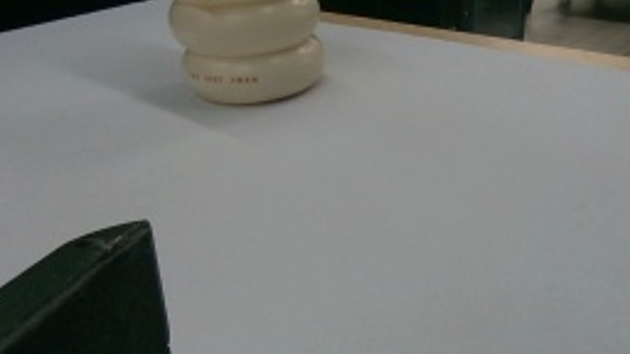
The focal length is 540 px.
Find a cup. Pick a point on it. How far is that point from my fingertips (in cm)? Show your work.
Where the fingertips would meet: pixel (432, 279), depth ≈ 11.2 cm
Cup: pixel (242, 30), depth ≈ 33.9 cm
Forward = object depth − fingertip depth = 33.9 − 11.2 = 22.7 cm
Right of the fingertips ≈ -10.3 cm
Down from the fingertips ≈ -14.5 cm
Straight-line distance = √(forward² + right² + down²) = √(22.7² + (-10.3)² + (-14.5)²) = 28.8 cm
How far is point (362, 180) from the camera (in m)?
0.28
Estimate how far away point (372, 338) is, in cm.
18.9
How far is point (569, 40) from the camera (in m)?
2.90
